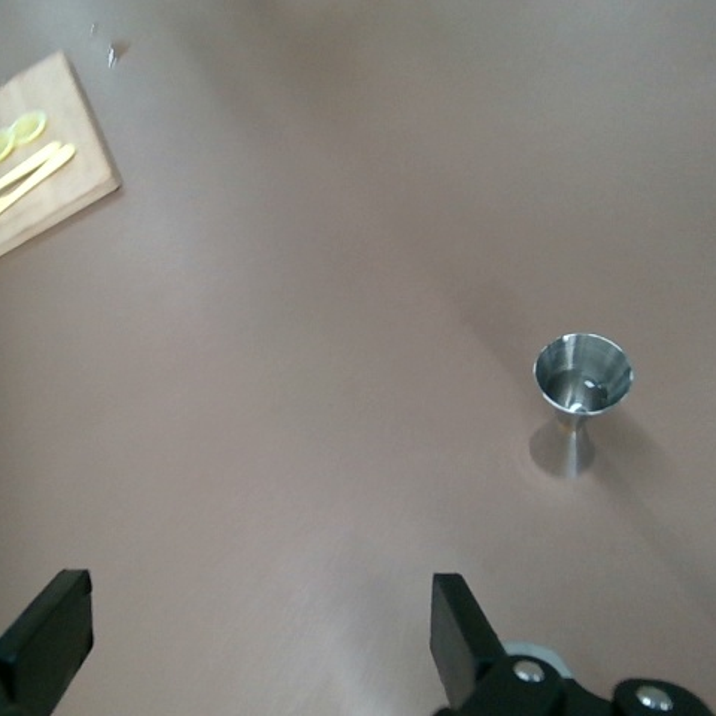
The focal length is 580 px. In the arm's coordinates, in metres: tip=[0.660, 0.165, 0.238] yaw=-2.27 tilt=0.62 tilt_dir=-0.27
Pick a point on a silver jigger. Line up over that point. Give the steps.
Silver jigger: at (582, 372)
Going straight down, the gripper lands at: (396, 622)
Offset right in the image ~ 0.126 m
Offset up in the image ~ 0.116 m
Image right, in the arm's axes = (cos(yaw), sin(yaw)) = (cos(-2.27), sin(-2.27)) = (-0.644, -0.765)
Image up, in the arm's axes = (-sin(yaw), cos(yaw)) = (0.765, -0.644)
Move = offset right * image right + offset up * image up = 0.126 * (-0.644, -0.765) + 0.116 * (0.765, -0.644) = (0.008, -0.171) m
Target = tip + move = (0.660, 0.165) + (0.008, -0.171) = (0.668, -0.006) m
Length of the move = sqrt(0.008**2 + (-0.171)**2) = 0.171 m
Already lined up (within 0.02 m)? 0.171 >= 0.02, so no
